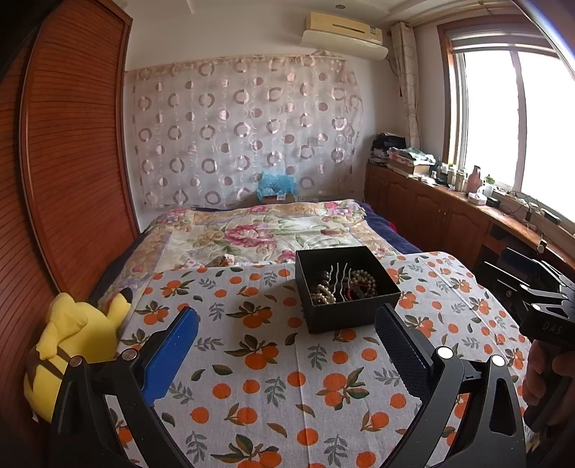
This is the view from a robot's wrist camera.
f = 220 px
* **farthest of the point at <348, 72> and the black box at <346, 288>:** The point at <348, 72>
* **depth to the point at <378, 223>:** 131.6 centimetres
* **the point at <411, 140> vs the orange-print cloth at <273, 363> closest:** The orange-print cloth at <273, 363>
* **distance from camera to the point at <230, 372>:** 22.8 centimetres
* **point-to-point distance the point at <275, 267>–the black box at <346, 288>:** 14.2 centimetres
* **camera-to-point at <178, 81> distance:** 144.4 centimetres
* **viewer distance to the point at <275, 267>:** 41.5 centimetres
